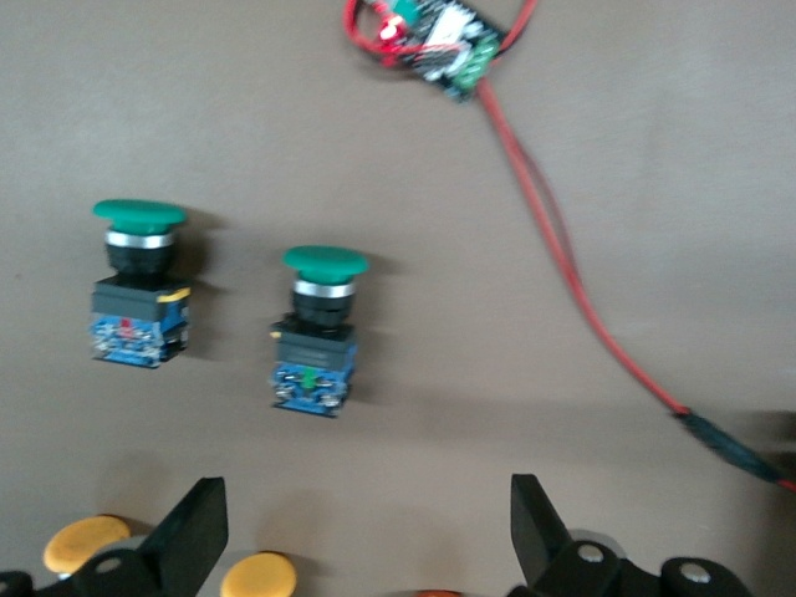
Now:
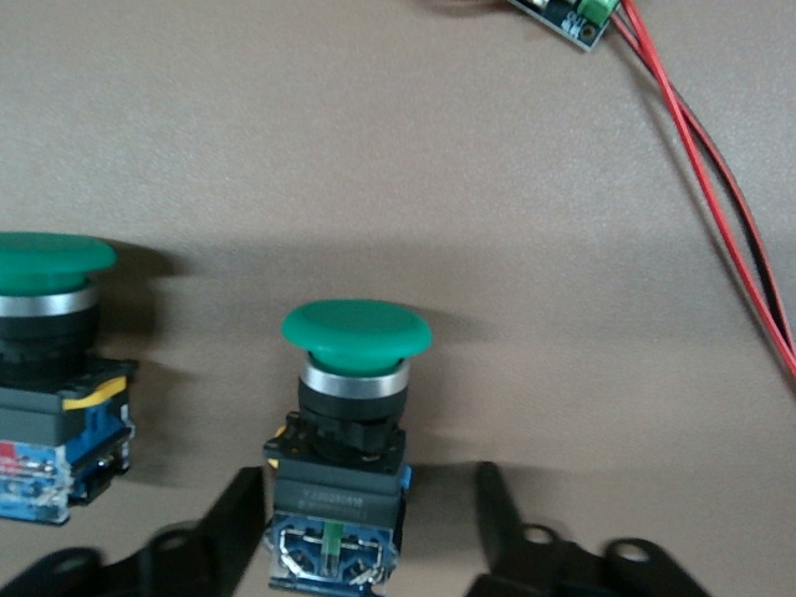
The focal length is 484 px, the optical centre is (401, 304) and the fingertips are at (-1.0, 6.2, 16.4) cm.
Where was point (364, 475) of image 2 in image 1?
[327, 341]
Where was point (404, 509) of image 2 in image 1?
[354, 372]
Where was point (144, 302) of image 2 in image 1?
[200, 244]
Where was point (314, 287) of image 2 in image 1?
[302, 238]
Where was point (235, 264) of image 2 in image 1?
[255, 223]
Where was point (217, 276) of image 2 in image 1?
[243, 230]
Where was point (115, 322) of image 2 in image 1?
[181, 256]
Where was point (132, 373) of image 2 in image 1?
[192, 286]
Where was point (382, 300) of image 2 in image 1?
[344, 247]
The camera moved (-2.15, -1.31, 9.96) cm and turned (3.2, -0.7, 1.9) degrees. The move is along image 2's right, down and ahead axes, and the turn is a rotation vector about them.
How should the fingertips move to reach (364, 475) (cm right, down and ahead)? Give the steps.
Match in image 1: (327, 341)
Lens distortion: small
Corrected for the turn = (327, 341) rotated by (-3.2, 0.7, -1.9) degrees = (334, 371)
Shift in y = 371 - 475 = -104 px
Pixels from centre = 371 - 304 = 67 px
Depth = (focal length * move down - pixels from centre * move ahead) / shift = (484 * (-1.31) - 67 * 9.96) / (-104) = (-634.04 - 667.32) / (-104) = -1301.36 / (-104) = 12.5 cm
Right of the camera = (x - centre x) * depth / focal length = (364 - 401) * 12.5 / 484 = -1.0 cm
Down from the camera = (y - centre y) * depth / focal length = (475 - 304) * 12.5 / 484 = 4.4 cm
From the fingertips = (right, down, depth) - fingertips = (-1.0, 4.4, 12.5) - (-1.0, 6.2, 16.4) = (0.0, -1.8, -3.9) cm
Would the fingertips close on that exact spot? no
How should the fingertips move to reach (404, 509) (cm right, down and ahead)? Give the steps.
Match in image 1: (354, 372)
Lens distortion: small
Corrected for the turn = (354, 372) rotated by (-3.2, 0.7, -1.9) degrees = (362, 401)
Shift in y = 401 - 509 = -108 px
Pixels from centre = 401 - 304 = 97 px
Depth = (focal length * move down - pixels from centre * move ahead) / shift = (484 * (-1.31) - 97 * 9.96) / (-108) = (-634.04 - 966.12) / (-108) = -1600.16 / (-108) = 14.8 cm
Right of the camera = (x - centre x) * depth / focal length = (404 - 401) * 14.8 / 484 = 0.1 cm
Down from the camera = (y - centre y) * depth / focal length = (509 - 304) * 14.8 / 484 = 6.3 cm
From the fingertips = (right, down, depth) - fingertips = (0.1, 6.3, 14.8) - (-1.0, 6.2, 16.4) = (1.1, 0.1, -1.6) cm
Would the fingertips close on that exact spot? yes
